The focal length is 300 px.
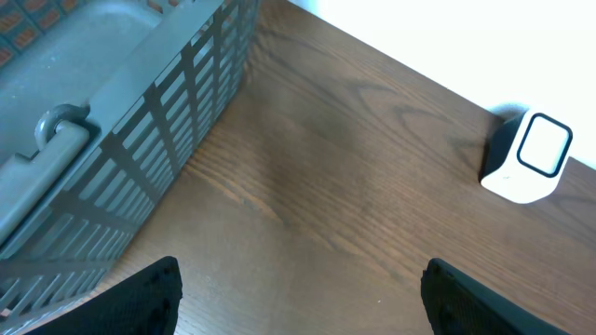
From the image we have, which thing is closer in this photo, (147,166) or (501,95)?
(147,166)

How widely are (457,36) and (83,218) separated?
0.517 meters

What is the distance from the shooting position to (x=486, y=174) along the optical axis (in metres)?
0.473

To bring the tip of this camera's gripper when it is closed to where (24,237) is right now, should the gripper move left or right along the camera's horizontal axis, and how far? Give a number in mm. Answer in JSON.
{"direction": "left", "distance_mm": 127}

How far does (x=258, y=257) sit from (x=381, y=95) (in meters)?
0.324

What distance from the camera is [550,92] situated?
469mm

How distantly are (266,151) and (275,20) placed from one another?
239 millimetres

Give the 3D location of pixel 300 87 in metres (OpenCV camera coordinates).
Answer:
(0.000, -0.125, 0.474)

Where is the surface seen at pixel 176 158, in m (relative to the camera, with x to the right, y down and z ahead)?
(-0.124, -0.009, 0.302)

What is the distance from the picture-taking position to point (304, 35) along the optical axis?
20.04 inches

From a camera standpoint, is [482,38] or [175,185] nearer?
[175,185]

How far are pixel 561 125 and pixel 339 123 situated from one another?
1.075 ft

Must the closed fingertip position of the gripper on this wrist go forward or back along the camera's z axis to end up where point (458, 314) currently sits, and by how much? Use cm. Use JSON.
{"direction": "back", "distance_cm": 1.9}

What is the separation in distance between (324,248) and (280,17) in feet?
1.263

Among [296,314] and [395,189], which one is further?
[395,189]

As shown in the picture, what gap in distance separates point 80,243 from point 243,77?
1.067 feet

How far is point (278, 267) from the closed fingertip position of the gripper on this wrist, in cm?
30.1

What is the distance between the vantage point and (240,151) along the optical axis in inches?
16.49

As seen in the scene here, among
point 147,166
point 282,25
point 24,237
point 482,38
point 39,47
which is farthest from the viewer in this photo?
point 282,25

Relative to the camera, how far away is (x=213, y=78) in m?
0.266

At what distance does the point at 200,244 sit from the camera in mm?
370

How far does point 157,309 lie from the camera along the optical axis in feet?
0.270

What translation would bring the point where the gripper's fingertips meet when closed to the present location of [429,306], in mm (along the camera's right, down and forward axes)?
(40, 9, -4)

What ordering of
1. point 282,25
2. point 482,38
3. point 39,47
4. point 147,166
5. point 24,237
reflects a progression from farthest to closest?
point 282,25, point 482,38, point 39,47, point 147,166, point 24,237

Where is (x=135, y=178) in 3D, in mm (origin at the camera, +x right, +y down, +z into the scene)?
(-121, 8, 222)

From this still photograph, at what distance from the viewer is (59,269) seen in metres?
0.192

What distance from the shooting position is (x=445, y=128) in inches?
20.09
